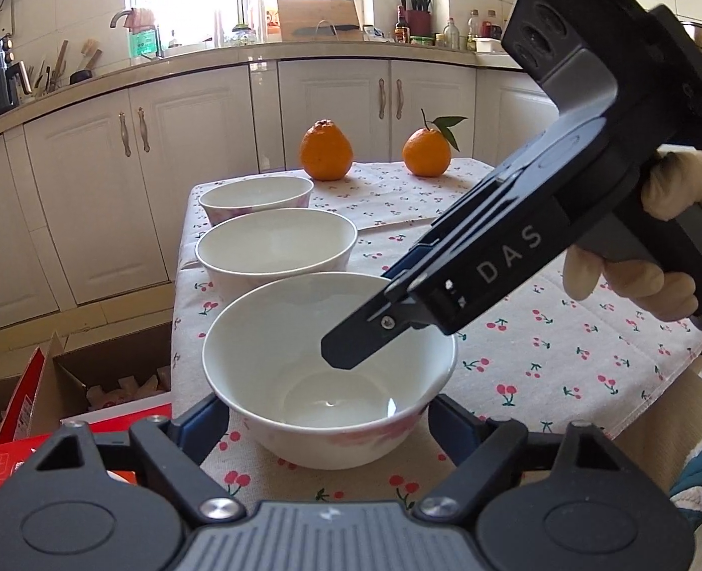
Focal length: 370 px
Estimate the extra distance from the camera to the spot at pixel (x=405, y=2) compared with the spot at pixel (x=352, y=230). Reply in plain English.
113.1 centimetres.
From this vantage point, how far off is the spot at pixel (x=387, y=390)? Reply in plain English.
17.8 centimetres from the camera.
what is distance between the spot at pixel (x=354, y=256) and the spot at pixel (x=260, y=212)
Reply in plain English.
I'd say 9.6 centimetres.
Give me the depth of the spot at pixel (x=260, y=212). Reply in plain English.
The spot at pixel (x=260, y=212) sits about 29.3 centimetres away.
